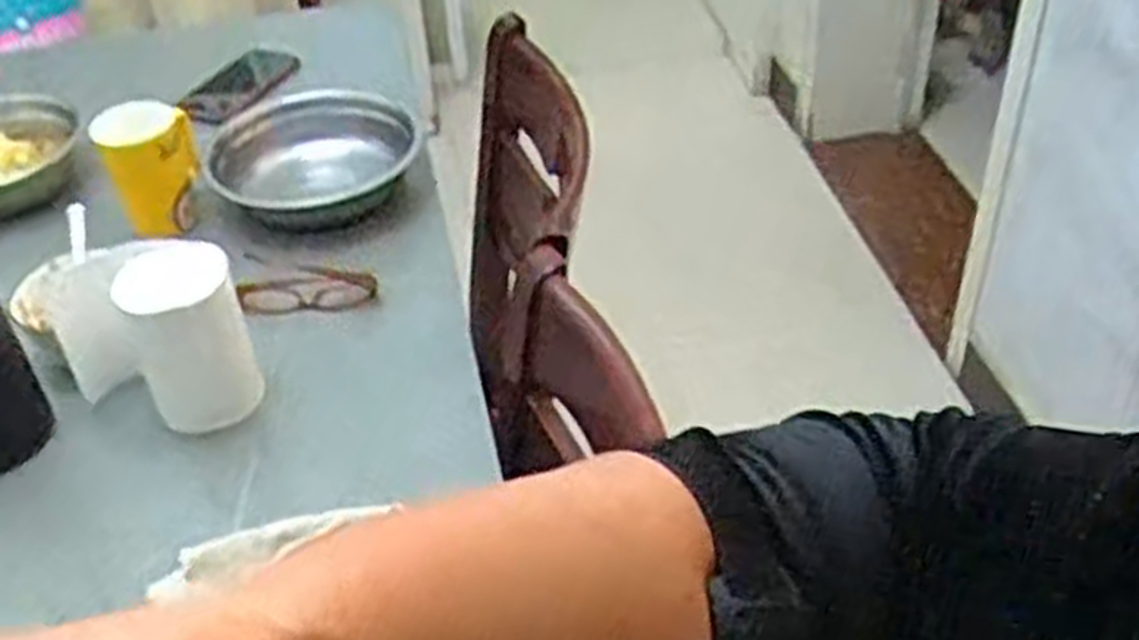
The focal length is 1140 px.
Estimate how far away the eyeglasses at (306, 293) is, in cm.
100.3
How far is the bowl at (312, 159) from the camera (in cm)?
110.8
